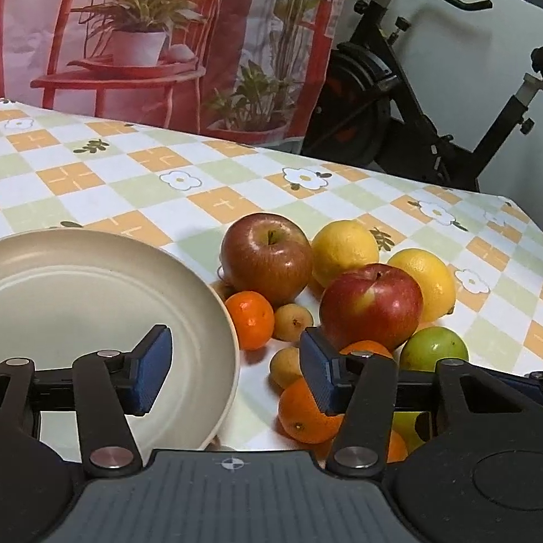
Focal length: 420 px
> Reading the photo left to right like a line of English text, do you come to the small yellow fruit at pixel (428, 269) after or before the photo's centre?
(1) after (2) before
(1) after
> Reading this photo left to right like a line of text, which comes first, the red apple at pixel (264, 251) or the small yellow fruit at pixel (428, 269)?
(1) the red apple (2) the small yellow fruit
(1) the red apple
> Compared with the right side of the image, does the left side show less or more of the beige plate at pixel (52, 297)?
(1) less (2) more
(2) more
